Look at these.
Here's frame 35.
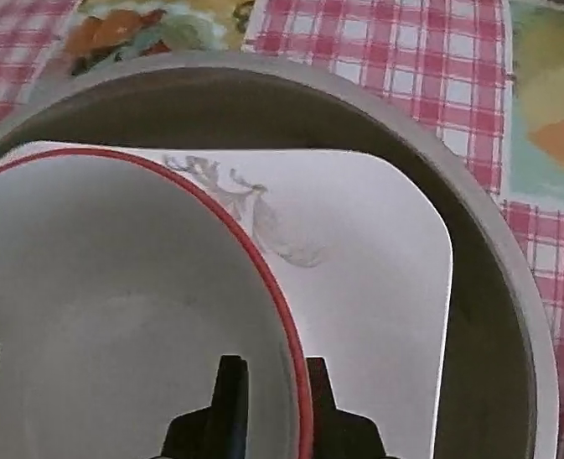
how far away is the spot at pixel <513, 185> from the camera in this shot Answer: 20.3cm
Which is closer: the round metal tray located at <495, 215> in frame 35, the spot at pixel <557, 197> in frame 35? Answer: The round metal tray located at <495, 215> in frame 35
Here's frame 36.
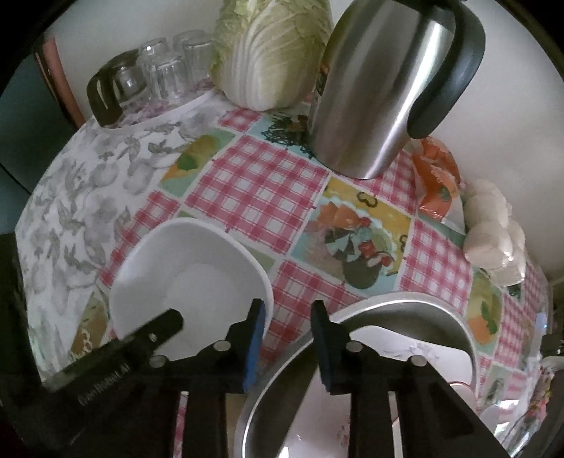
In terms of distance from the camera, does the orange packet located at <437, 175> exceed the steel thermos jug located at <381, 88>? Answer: Yes
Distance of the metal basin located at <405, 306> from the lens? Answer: 13.9cm
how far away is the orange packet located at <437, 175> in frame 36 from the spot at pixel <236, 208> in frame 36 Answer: 24.7cm
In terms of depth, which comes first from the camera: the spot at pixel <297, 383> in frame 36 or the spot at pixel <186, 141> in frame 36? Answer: The spot at pixel <297, 383> in frame 36
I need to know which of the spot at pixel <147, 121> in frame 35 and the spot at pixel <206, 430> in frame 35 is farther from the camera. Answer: The spot at pixel <147, 121> in frame 35
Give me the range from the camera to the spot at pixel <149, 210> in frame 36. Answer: 20.2cm
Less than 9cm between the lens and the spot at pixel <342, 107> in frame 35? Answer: No
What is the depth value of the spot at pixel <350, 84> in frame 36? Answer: 14.9cm
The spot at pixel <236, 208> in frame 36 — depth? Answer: 21.2cm
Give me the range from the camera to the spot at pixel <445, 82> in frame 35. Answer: 22.2cm
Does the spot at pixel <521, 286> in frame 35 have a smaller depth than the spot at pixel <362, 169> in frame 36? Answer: Yes
